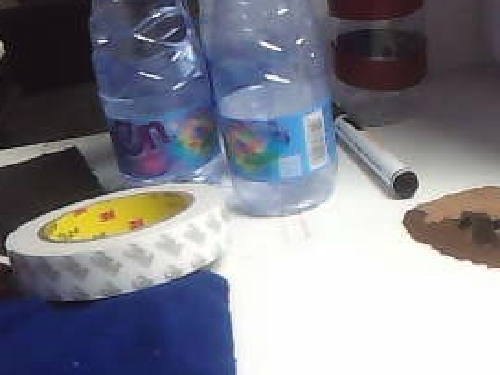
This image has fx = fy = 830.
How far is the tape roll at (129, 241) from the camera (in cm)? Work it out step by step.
Physical size: about 11.1 cm
Opposite edges: (14, 269), (227, 216)
Size in the image = sqrt((227 - 14)^2 + (269 - 216)^2) = 219 px
Distance from the camera = focal length * physical size / size in the image = 830 * 11.1 / 219 = 42.1 cm
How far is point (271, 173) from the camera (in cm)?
48.4
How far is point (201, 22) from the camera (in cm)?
48.0
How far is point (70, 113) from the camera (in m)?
2.58
